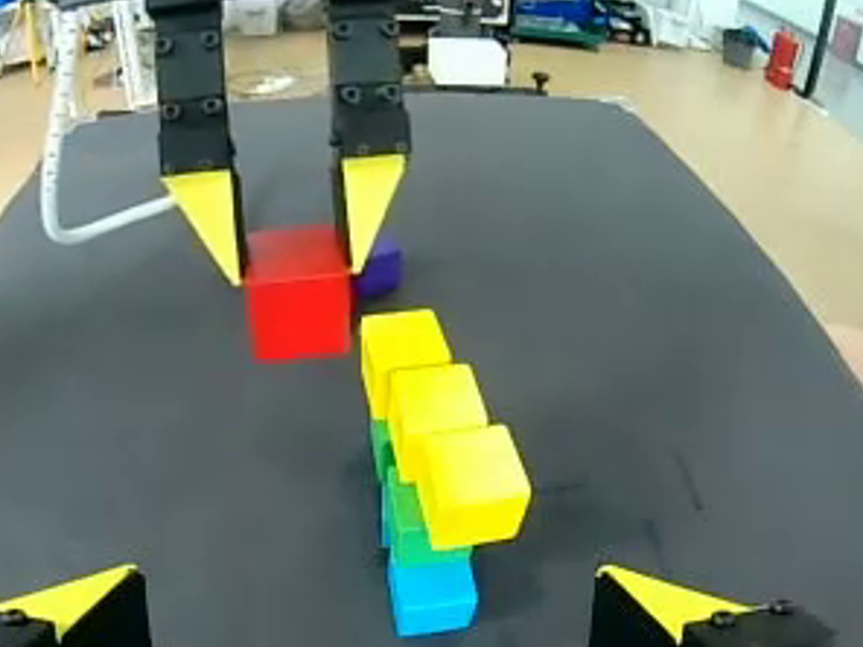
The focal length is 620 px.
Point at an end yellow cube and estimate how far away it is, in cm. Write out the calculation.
Pixel: (395, 339)
Edge pixels: (364, 369), (450, 356)
Span in pixels = √((450 - 364)² + (369 - 356)²) = 87 px
True span ≈ 3.3 cm
Distance from the camera = focal length · true span / span in pixels = 620 · 3.3 / 87 = 23.5 cm
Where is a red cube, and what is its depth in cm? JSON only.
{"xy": [298, 287], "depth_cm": 18.0}
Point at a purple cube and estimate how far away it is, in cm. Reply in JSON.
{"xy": [383, 278], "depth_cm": 39.3}
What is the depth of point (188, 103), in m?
0.161
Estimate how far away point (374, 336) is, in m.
0.242
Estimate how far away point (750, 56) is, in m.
3.537
